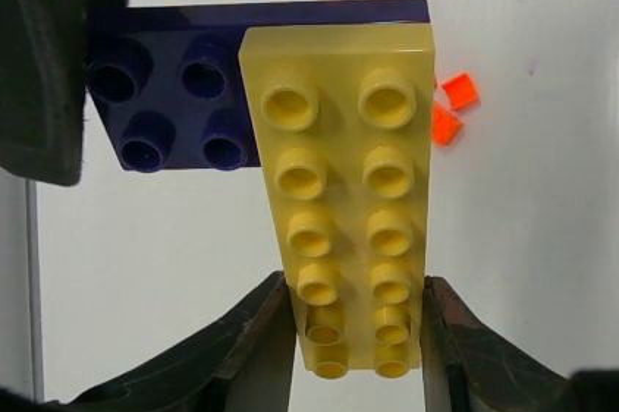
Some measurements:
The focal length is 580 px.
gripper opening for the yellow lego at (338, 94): 3.1 centimetres
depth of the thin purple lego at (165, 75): 10.3 centimetres
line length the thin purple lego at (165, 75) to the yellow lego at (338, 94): 3.3 centimetres
